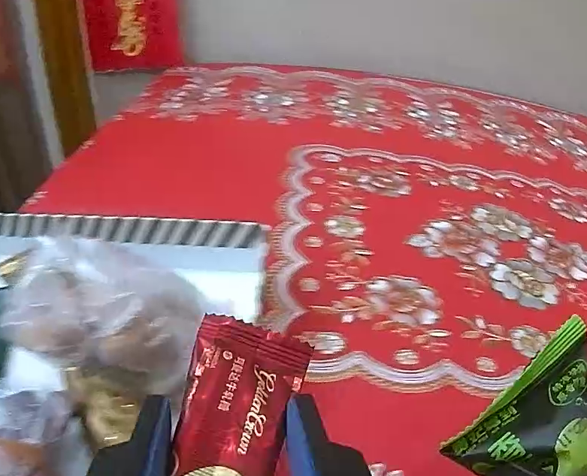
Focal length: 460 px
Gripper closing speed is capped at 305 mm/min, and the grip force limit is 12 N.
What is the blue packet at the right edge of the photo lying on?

That packet is green, not blue; it's on the red tablecloth.

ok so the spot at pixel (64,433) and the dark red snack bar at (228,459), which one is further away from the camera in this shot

I'd go with the spot at pixel (64,433).

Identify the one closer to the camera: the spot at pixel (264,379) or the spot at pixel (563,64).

Should be the spot at pixel (264,379).

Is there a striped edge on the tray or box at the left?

Yes, it has a striped edge.

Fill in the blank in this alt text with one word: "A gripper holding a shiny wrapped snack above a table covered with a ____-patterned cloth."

Floral

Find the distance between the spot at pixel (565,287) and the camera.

30.5 centimeters.

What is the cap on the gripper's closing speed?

305 mm/min

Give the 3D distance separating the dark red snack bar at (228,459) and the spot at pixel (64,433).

10.3 centimeters

